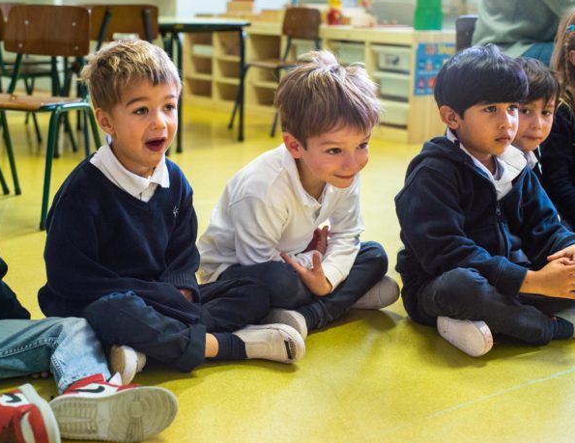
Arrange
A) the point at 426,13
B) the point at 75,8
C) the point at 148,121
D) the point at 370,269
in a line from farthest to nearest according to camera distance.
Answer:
the point at 426,13 → the point at 75,8 → the point at 370,269 → the point at 148,121

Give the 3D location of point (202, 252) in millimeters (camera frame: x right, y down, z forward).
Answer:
(-208, 76, 1991)

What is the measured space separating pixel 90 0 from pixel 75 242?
487 centimetres

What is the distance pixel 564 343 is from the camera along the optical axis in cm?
187

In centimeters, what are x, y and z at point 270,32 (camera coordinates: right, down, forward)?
(-12, -126, 541)

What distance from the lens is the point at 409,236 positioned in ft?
6.10

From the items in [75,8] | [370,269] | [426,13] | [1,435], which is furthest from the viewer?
[426,13]

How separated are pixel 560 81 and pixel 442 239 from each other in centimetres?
76

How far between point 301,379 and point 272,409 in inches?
6.0

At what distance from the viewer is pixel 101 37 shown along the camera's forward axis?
3736 millimetres

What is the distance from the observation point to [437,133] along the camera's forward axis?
4.82m

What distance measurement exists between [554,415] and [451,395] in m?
0.19

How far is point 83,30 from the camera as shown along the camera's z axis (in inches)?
128

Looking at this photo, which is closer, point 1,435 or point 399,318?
point 1,435

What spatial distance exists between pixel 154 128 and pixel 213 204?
1.44 meters

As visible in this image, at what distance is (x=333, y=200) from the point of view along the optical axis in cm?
192

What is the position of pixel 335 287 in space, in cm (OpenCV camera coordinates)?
(11, 15, 191)

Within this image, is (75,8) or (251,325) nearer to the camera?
(251,325)

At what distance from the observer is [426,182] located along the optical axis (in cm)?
184

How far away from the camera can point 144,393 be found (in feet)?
4.30

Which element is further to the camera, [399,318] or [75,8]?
[75,8]

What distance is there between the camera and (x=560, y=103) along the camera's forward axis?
2273 millimetres

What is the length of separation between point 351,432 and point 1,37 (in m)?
3.31
